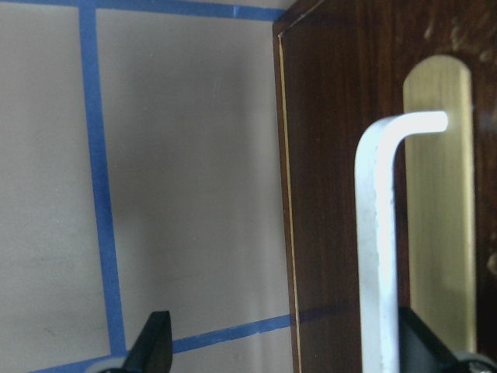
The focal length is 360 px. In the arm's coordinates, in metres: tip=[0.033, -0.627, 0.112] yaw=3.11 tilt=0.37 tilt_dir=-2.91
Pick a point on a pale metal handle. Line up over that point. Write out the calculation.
Pale metal handle: at (380, 249)
Going straight down, the gripper lands at: (214, 263)
Gap right in the picture ≈ 0.019 m
Gap up in the picture ≈ 0.036 m
Picture right, in the arm's axes = (cos(yaw), sin(yaw)) = (cos(3.11), sin(3.11)) = (-1.000, 0.032)
Picture up, in the arm's axes = (-sin(yaw), cos(yaw)) = (-0.032, -1.000)
Move = gap right × picture right + gap up × picture up = 0.019 × (-1.000, 0.032) + 0.036 × (-0.032, -1.000) = (-0.020, -0.035) m
Target = tip + move = (0.033, -0.627) + (-0.020, -0.035) = (0.013, -0.662) m
Distance to move = √((-0.020)² + (-0.035)²) = 0.040 m
Lined up already (within 0.02 m)? 0.040 ≥ 0.02, so no
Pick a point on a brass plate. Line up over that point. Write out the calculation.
Brass plate: at (439, 193)
Going straight down, the gripper lands at: (214, 263)
Gap right in the picture ≈ 0.046 m
Gap up in the picture ≈ 0.054 m
Picture right, in the arm's axes = (cos(yaw), sin(yaw)) = (cos(3.11), sin(3.11)) = (-1.000, 0.032)
Picture up, in the arm's axes = (-sin(yaw), cos(yaw)) = (-0.032, -1.000)
Move = gap right × picture right + gap up × picture up = 0.046 × (-1.000, 0.032) + 0.054 × (-0.032, -1.000) = (-0.048, -0.053) m
Target = tip + move = (0.033, -0.627) + (-0.048, -0.053) = (-0.015, -0.680) m
Distance to move = √((-0.048)² + (-0.053)²) = 0.072 m
Lined up already (within 0.02 m)? 0.072 ≥ 0.02, so no
